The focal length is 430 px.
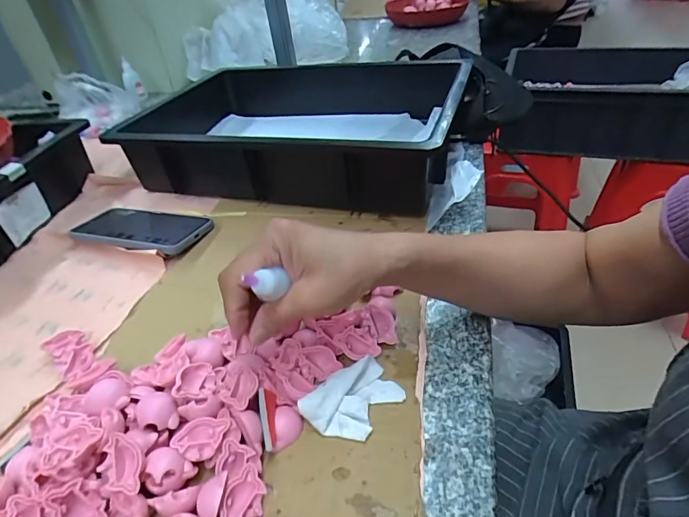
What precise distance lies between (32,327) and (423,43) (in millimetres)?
1207

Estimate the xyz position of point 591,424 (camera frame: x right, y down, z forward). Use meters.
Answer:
(0.234, 0.158, 0.405)

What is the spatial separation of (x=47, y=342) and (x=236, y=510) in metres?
0.253

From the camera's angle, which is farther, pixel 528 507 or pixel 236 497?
pixel 528 507

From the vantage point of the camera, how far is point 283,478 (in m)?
0.290

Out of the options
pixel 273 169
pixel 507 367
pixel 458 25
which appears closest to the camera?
pixel 273 169

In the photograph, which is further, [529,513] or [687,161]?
[687,161]

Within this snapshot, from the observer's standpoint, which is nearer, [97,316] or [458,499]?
[458,499]

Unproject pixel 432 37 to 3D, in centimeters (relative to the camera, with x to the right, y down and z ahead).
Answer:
(26.4, -66.0, 127.7)

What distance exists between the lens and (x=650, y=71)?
4.231 ft

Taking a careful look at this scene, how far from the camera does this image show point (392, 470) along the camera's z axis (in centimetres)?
28.7

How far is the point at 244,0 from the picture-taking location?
101.9 centimetres

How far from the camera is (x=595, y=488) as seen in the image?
0.341 m

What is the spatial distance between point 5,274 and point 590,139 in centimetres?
124.8

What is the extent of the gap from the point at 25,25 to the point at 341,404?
102.4 centimetres

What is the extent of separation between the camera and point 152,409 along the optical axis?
295 millimetres

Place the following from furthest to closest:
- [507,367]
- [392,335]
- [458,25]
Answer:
[458,25] → [507,367] → [392,335]

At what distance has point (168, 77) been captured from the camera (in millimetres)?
1012

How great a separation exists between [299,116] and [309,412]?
1.899 ft

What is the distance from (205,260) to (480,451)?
1.116 ft

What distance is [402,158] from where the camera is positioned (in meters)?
0.433

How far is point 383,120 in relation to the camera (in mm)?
718

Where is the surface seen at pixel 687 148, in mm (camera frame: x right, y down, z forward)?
(850, -272, 1060)
